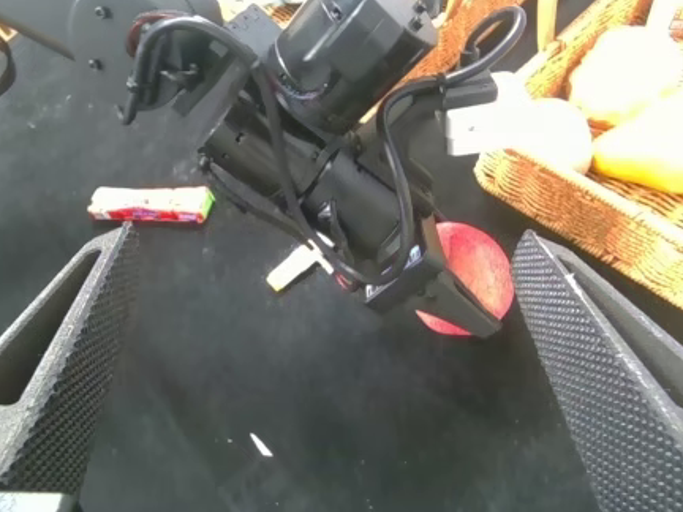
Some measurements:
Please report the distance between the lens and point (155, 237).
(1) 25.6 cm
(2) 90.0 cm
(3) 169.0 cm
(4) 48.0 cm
4
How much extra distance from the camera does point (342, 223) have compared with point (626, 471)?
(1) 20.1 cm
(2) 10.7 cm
1
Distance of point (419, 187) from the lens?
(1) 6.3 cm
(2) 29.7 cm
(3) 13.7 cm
2
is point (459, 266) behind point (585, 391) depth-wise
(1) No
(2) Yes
2
